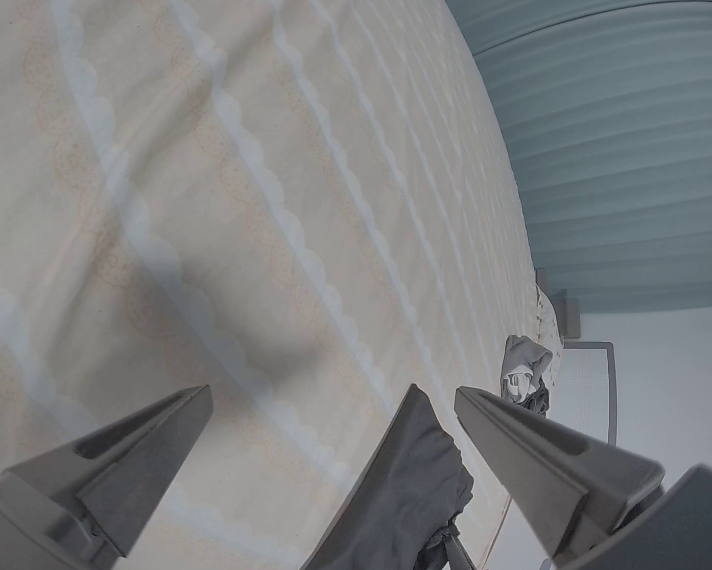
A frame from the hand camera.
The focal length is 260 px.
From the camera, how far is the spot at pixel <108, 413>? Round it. Its depth is about 8 centimeters.
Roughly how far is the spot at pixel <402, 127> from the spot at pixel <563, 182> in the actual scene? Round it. My estimate is 145 centimeters.
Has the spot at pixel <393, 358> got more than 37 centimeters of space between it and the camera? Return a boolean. False
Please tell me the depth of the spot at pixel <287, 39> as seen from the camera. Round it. Roughly 15 centimeters.
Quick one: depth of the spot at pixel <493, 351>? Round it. It's about 54 centimeters away.
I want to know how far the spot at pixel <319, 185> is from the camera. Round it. Somewhere near 18 centimeters.
